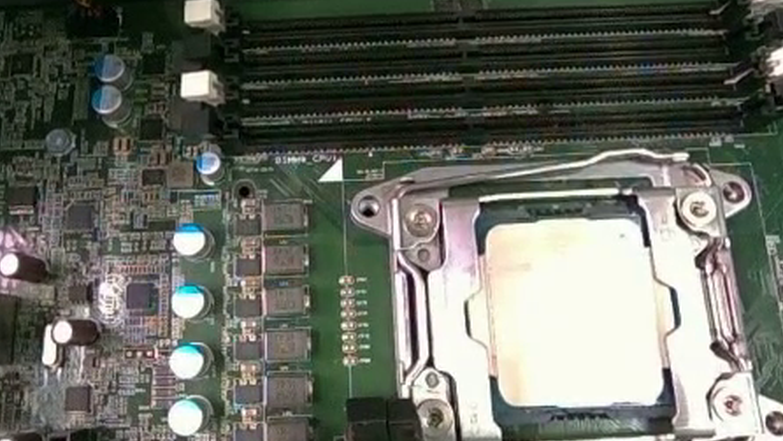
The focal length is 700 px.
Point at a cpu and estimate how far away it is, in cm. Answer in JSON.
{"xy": [569, 315], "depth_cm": 16.4}
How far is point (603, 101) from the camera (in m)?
0.18
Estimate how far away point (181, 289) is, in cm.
16.6
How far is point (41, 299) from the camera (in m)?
0.17
